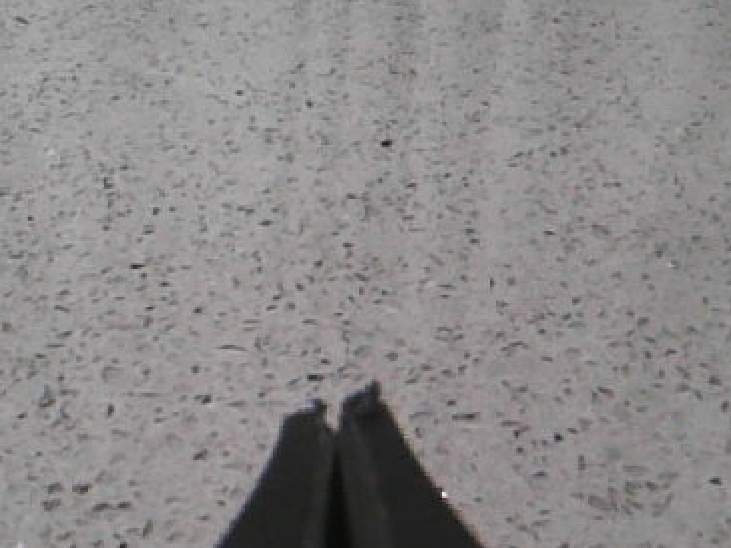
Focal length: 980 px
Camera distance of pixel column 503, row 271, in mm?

208

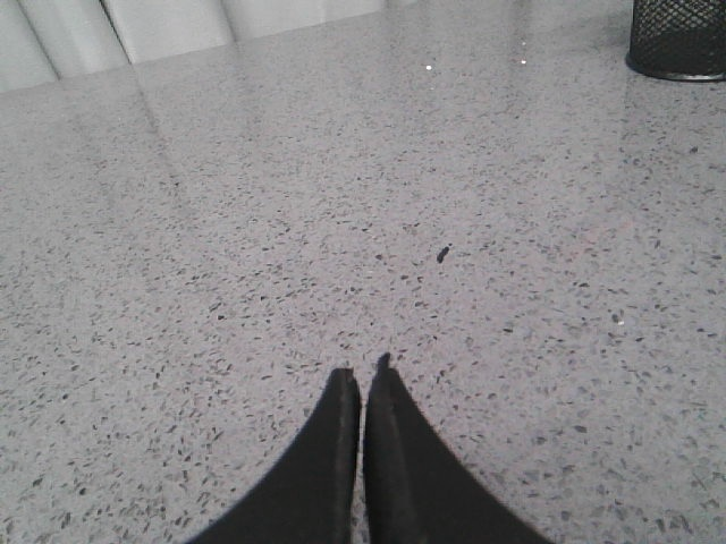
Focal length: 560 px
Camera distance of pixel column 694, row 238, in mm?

200

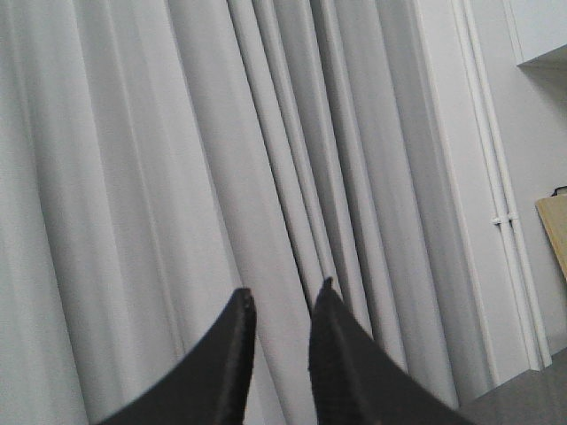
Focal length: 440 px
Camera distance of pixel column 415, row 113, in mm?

1008

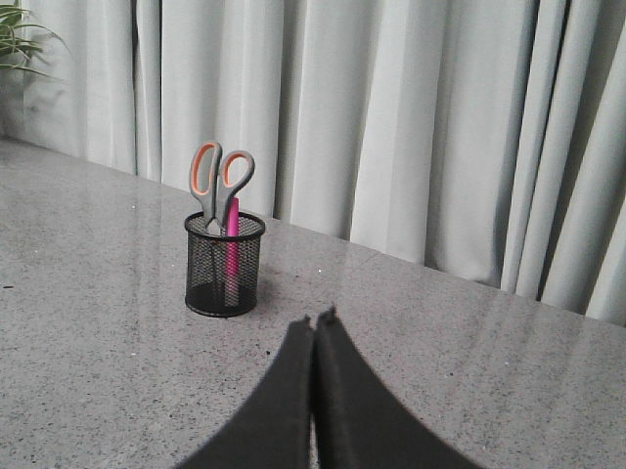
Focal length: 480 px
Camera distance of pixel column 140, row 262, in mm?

630

